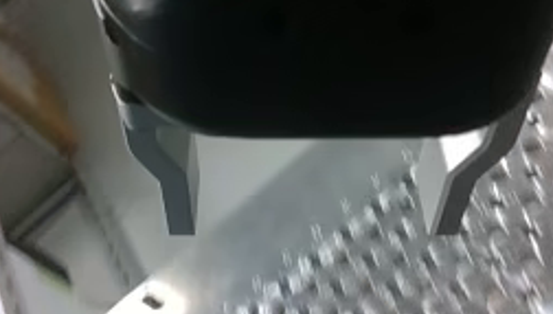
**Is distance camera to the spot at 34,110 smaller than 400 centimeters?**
yes

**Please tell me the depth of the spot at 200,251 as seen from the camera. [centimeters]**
36.6 centimeters or so.

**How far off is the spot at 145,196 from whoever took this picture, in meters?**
The depth is 1.475 meters.

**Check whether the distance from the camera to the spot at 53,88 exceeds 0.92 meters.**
yes

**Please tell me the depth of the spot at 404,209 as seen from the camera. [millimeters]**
Around 324 millimeters.

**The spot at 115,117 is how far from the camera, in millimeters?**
Roughly 1685 millimeters from the viewpoint.

